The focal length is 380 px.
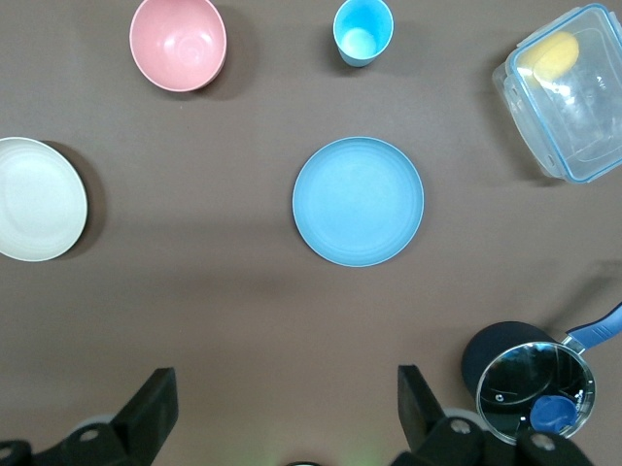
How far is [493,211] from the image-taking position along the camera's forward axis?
592 mm

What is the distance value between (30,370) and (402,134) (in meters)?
0.768

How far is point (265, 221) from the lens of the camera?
61.0 centimetres

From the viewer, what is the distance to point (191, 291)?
2.087 ft

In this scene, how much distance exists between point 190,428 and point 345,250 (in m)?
0.435

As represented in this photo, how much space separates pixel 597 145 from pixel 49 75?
2.684 feet

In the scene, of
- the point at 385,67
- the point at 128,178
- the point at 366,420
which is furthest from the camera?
the point at 366,420

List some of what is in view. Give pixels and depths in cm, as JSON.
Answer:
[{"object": "light blue plate", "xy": [358, 202], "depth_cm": 59.5}, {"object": "cream-beige plate", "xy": [34, 200], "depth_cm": 60.3}]

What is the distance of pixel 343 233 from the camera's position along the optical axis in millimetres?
603

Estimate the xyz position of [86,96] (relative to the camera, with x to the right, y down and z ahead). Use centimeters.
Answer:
(-35.7, -21.8, 58.8)

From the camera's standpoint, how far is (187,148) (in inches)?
23.45

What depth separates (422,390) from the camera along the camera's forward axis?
0.125 m

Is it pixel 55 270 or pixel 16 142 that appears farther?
pixel 55 270

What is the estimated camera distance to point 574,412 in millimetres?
509

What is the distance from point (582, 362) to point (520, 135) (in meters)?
0.346

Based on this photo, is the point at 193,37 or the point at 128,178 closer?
the point at 193,37

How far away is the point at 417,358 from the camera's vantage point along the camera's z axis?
25.19 inches

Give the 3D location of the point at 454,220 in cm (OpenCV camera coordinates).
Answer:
(22.4, -2.2, 59.7)
